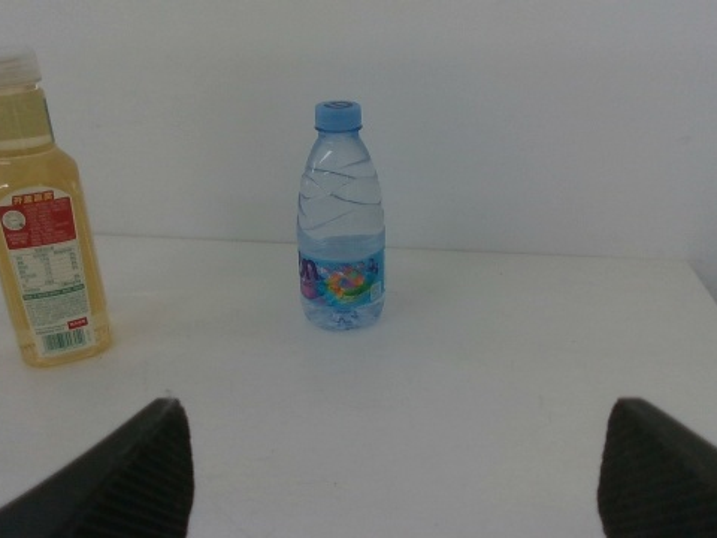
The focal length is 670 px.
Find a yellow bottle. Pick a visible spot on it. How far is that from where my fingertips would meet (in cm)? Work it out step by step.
Where the fingertips would meet: at (399, 448), depth ≈ 11.9 cm
Yellow bottle: at (38, 224), depth ≈ 42.0 cm
Forward = object depth − fingertip depth = 42.0 − 11.9 = 30.1 cm
Right of the fingertips ≈ -20.7 cm
Down from the fingertips ≈ -5.9 cm
Straight-line distance = √(forward² + right² + down²) = √(30.1² + (-20.7)² + (-5.9)²) = 37.0 cm
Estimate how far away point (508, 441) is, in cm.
39.7
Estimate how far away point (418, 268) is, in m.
0.611
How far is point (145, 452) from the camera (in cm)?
9.7
